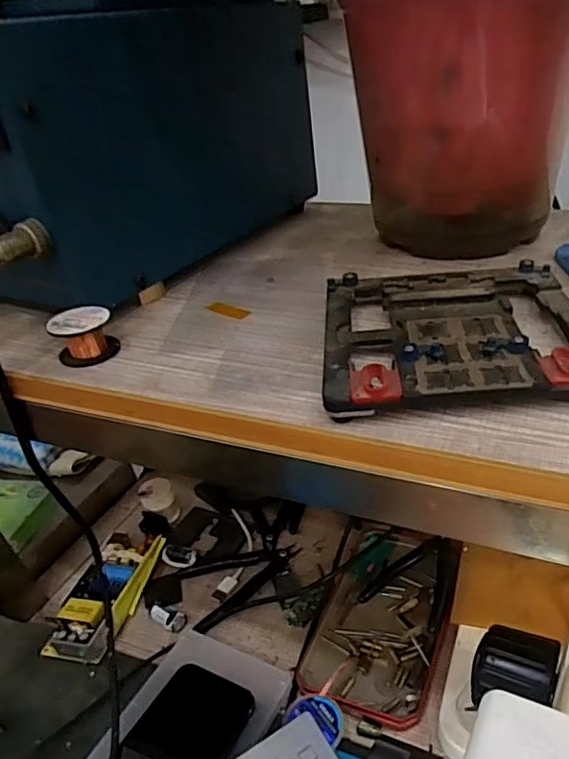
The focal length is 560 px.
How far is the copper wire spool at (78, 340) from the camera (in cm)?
28.1
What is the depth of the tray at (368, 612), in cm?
49.5
